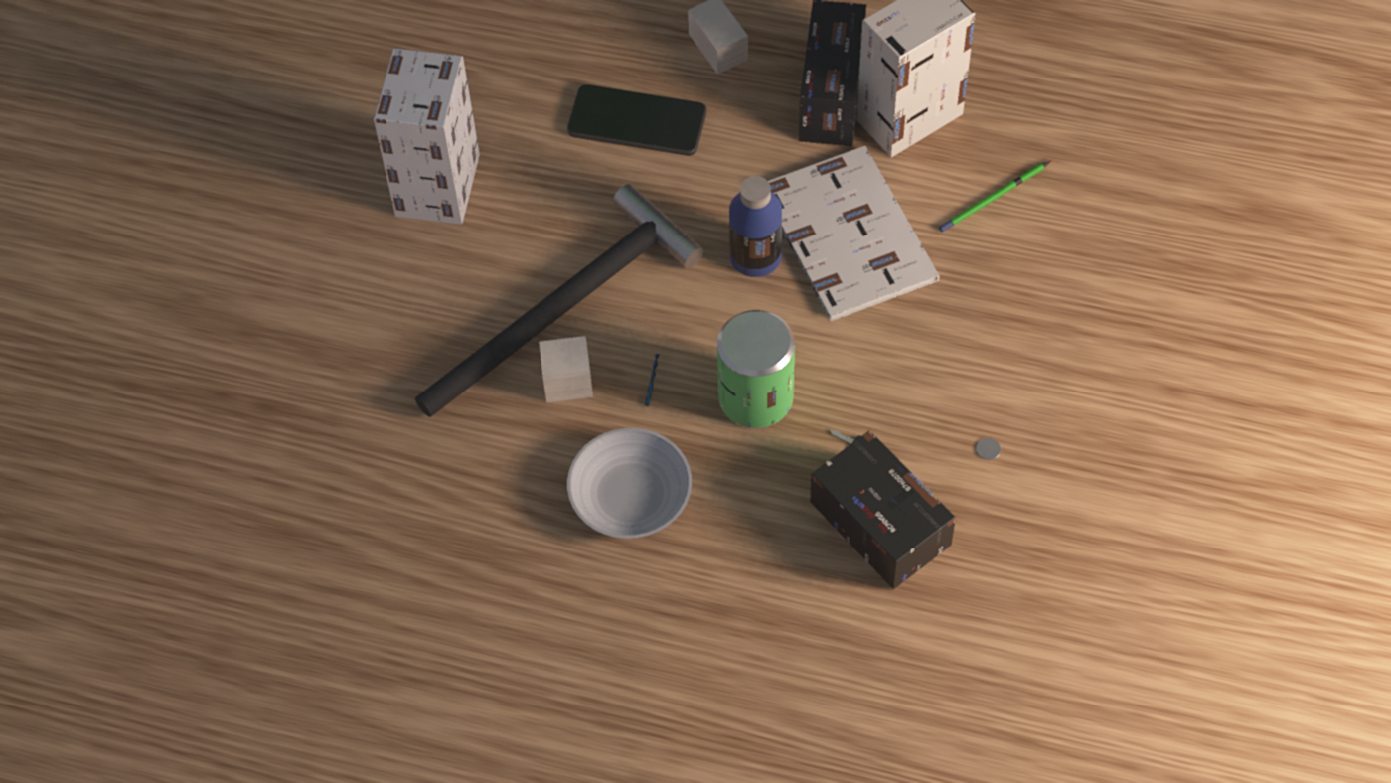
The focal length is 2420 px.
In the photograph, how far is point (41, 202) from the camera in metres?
2.546

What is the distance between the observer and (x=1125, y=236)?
98.22 inches

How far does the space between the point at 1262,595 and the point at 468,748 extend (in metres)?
0.759

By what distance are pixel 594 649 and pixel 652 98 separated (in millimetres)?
638

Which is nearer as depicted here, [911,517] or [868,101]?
[911,517]

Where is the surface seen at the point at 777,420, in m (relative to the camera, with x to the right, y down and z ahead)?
(0.081, 0.029, 2.386)

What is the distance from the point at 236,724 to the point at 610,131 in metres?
0.747

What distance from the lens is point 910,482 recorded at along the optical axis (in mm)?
2288

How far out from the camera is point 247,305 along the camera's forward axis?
2476mm

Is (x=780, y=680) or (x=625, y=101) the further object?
(x=625, y=101)

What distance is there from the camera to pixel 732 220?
2.414 m

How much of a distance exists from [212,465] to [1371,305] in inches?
46.15

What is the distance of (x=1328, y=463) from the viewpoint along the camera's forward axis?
2357 mm

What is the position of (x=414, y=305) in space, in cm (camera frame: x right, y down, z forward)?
(-28.7, -8.8, 247.2)

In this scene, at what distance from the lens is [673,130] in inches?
100.99

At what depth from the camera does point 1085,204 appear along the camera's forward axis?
8.256ft
